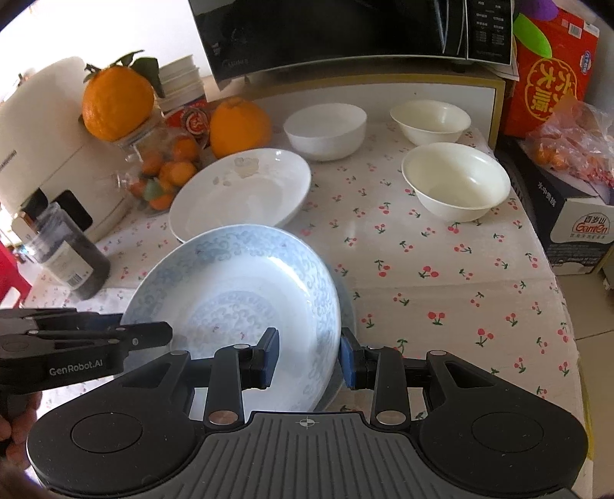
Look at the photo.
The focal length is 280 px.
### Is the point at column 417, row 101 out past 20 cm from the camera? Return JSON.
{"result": true}

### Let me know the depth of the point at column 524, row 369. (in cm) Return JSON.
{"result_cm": 16.1}

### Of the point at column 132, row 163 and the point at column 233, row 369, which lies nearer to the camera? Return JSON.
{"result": "point at column 233, row 369"}

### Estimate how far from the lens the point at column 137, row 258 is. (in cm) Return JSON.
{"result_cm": 31.6}

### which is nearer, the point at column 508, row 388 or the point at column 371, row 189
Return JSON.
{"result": "point at column 508, row 388"}

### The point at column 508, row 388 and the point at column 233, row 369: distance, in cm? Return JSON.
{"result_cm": 7.9}

